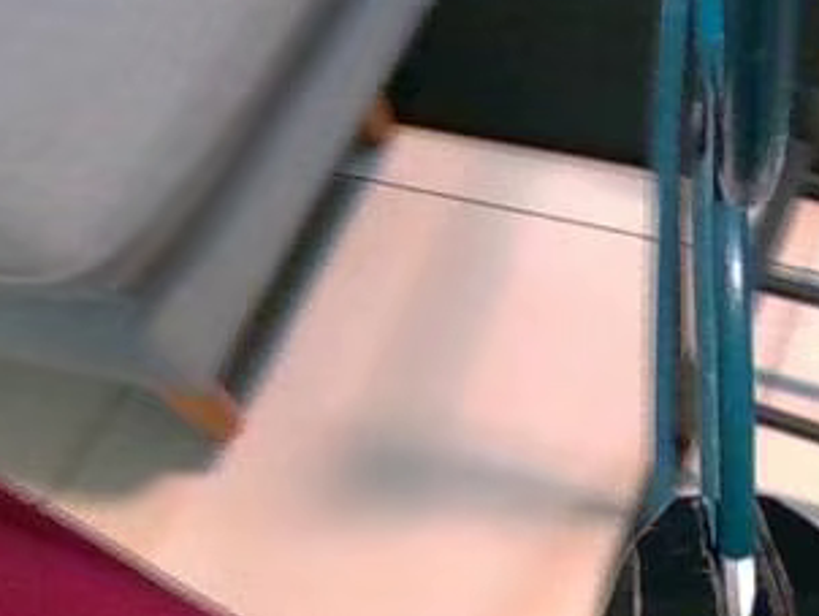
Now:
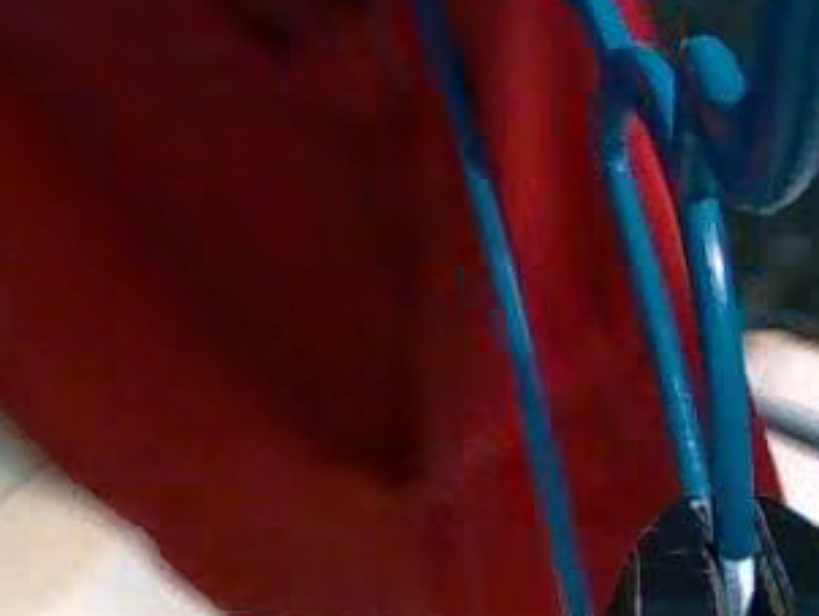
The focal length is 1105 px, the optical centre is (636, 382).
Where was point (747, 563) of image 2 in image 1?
on the gripper
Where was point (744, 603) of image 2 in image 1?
on the gripper
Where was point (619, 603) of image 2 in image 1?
on the gripper
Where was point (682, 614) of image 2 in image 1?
on the gripper
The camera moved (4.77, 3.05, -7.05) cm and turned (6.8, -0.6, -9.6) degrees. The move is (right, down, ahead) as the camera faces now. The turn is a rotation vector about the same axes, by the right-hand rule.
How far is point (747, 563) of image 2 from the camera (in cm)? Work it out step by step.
Same point in image 1: it moves with the camera, so can't triangulate
Estimated depth: about 8.8 cm
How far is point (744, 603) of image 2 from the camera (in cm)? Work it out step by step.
Same point in image 1: it moves with the camera, so can't triangulate
Estimated depth: about 8.6 cm
